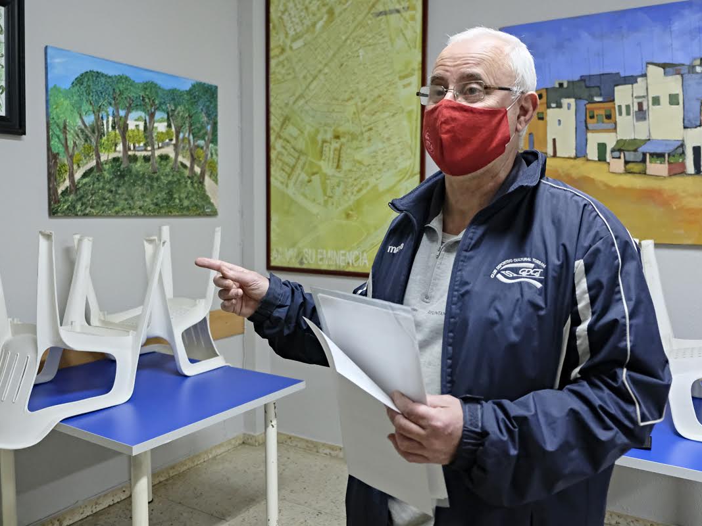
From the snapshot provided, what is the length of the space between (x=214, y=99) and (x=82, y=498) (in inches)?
81.1

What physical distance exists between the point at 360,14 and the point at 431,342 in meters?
2.38

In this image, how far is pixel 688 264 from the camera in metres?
2.38

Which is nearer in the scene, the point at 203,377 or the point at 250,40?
the point at 203,377

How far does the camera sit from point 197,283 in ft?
10.5

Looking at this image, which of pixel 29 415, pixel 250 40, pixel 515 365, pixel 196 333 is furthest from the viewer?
pixel 250 40

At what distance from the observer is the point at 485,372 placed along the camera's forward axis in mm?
1038

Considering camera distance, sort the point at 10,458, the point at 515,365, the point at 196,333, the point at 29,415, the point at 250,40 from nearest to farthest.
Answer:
the point at 515,365, the point at 29,415, the point at 10,458, the point at 196,333, the point at 250,40

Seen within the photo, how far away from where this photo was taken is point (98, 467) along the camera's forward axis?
2.71 metres

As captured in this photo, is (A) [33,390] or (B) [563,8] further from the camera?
(B) [563,8]

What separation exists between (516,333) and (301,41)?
262 cm

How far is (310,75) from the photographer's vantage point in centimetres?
320

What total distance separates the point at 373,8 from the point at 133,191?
4.91 ft

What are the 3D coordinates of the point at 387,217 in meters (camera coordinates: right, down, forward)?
(0.19, -0.24, 3.05)

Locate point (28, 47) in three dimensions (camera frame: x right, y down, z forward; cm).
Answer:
(-127, -85, 236)

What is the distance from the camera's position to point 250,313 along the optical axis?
4.55 ft

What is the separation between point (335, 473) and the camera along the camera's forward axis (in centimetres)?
309

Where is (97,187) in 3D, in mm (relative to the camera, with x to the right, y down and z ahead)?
(-1128, -335, 2650)

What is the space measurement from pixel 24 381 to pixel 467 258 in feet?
4.98

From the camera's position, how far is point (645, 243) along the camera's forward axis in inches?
81.7

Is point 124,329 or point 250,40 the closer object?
point 124,329

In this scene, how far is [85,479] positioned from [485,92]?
2.46 metres

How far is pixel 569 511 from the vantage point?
1.04 meters
